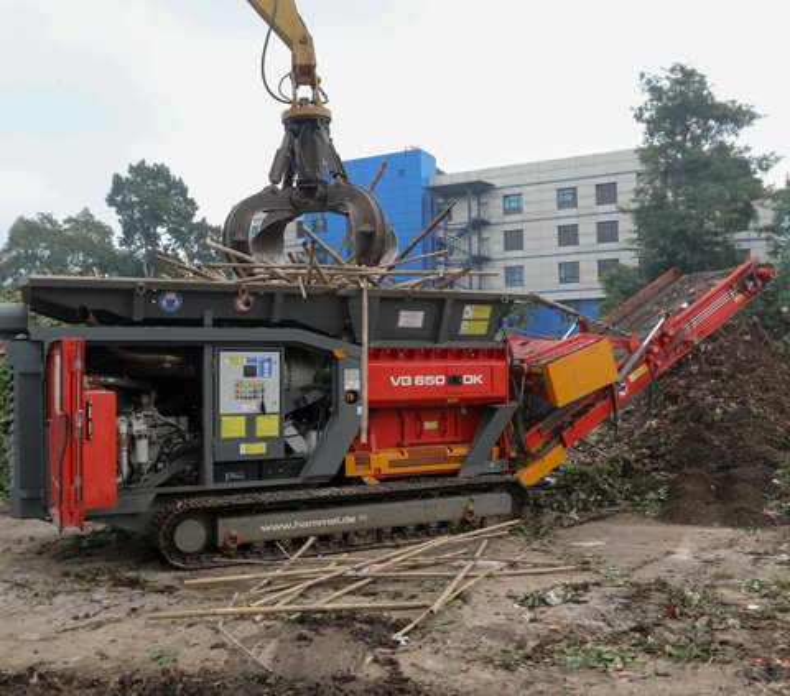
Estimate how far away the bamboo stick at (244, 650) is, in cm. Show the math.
Endpoints: (216, 625), (271, 673)
Actual span ≈ 40.4 cm
Span in the image = sqrt((271 - 216)^2 + (673 - 625)^2) = 73 px
Focal length ≈ 850 px
Depth = focal length * actual span / span in the image = 850 * 40.4 / 73 = 470.4 cm
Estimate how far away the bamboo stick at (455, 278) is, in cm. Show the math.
Endpoints: (435, 284), (469, 273)
Actual span ≈ 33.1 cm
Span in the image = sqrt((469 - 435)^2 + (284 - 273)^2) = 36 px
Depth = focal length * actual span / span in the image = 850 * 33.1 / 36 = 781.5 cm
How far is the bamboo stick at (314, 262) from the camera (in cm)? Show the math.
Endpoints: (304, 240), (321, 283)
Actual span ≈ 39.3 cm
Span in the image = sqrt((321 - 304)^2 + (283 - 240)^2) = 46 px
Depth = focal length * actual span / span in the image = 850 * 39.3 / 46 = 726.2 cm
